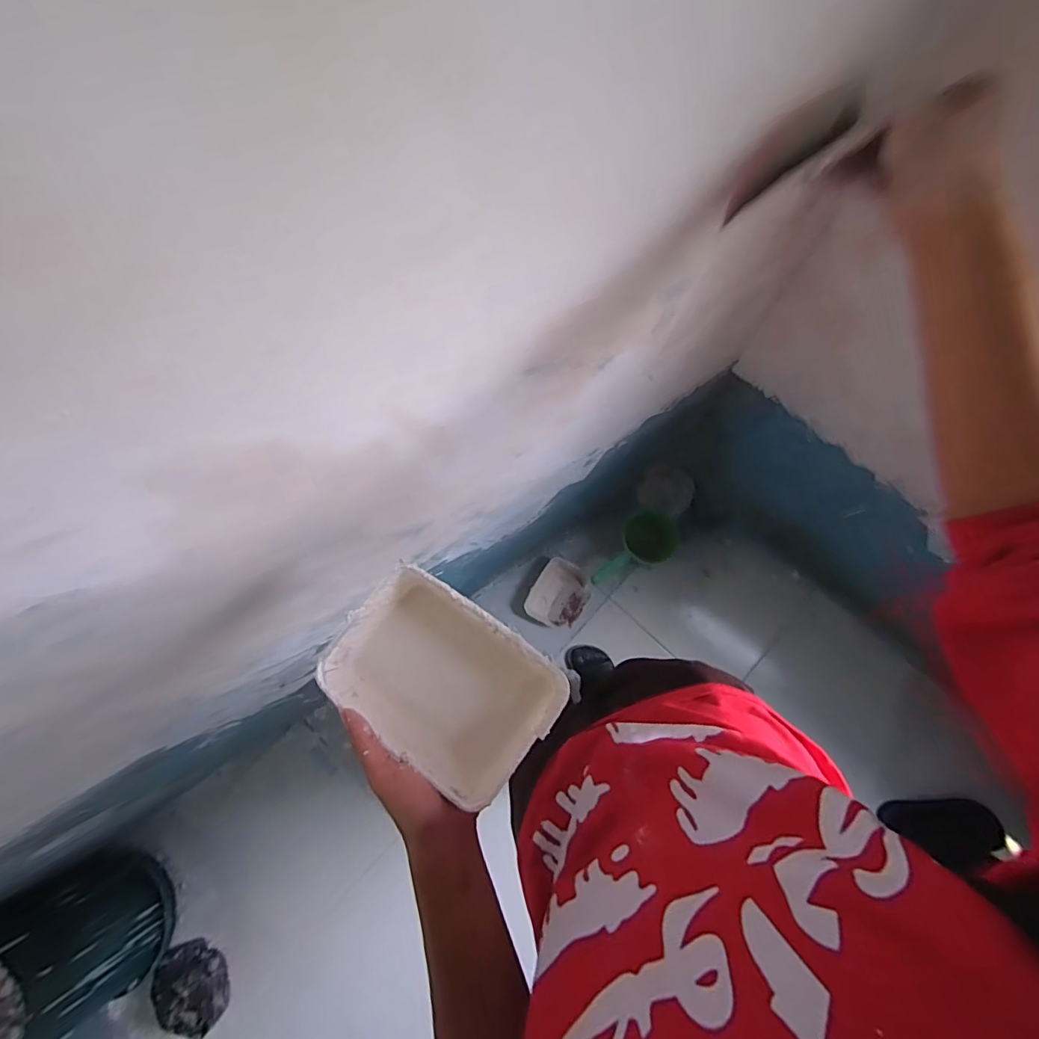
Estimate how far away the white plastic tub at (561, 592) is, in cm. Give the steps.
Endpoints: (576, 565), (541, 624)
Actual size ≈ 18.7 cm
Apparent size = √((576 − 541)² + (624 − 565)²) = 69 px
Focal length ≈ 510 px
Depth = focal length × actual size / apparent size = 510 × 18.7 / 69 = 138.2 cm
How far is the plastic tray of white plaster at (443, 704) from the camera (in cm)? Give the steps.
Endpoints: (353, 613), (528, 753)
Actual size ≈ 18.7 cm
Apparent size = √((528 − 353)² + (753 − 613)²) = 224 px
Depth = focal length × actual size / apparent size = 510 × 18.7 / 224 = 42.6 cm
